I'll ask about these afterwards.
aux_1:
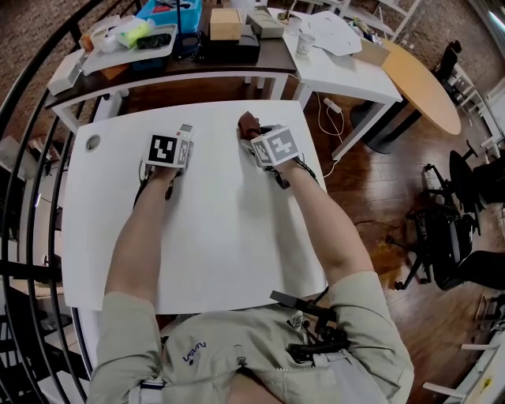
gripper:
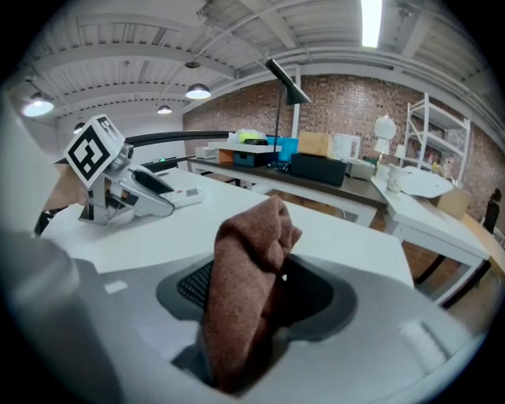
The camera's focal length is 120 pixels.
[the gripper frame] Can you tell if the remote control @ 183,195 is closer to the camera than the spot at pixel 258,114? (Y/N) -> Y
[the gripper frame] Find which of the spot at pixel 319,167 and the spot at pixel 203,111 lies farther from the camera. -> the spot at pixel 203,111
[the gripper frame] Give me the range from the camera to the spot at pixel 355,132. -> 160.7 cm
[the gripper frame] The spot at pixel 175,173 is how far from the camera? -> 42.4 cm
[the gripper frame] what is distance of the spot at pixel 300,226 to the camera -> 16.8 cm
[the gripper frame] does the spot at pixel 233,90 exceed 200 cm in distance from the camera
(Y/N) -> Y
